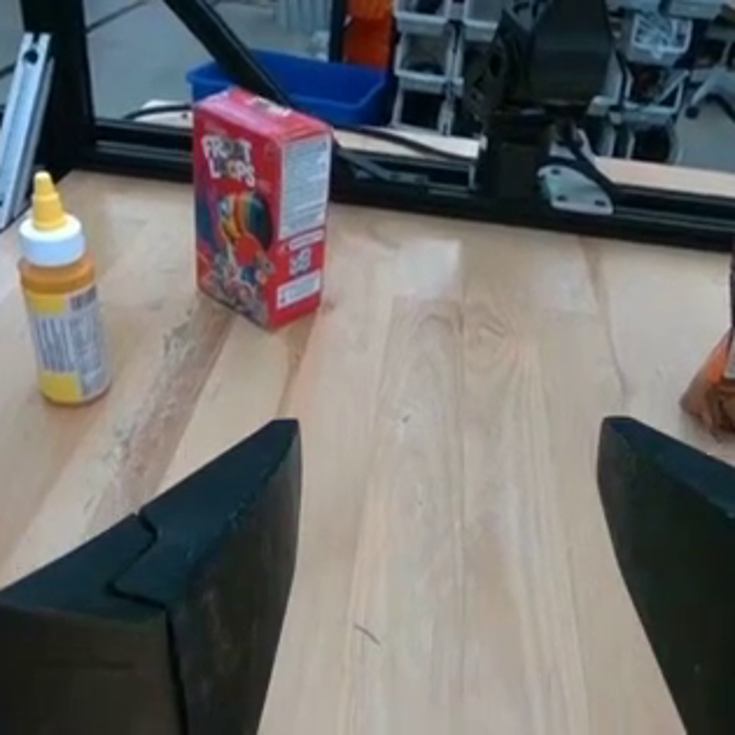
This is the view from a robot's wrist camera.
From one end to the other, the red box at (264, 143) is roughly one hundred twenty-nine millimetres.
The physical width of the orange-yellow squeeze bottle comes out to thirty-one millimetres.
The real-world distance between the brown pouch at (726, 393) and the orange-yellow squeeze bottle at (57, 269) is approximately three hundred forty millimetres.
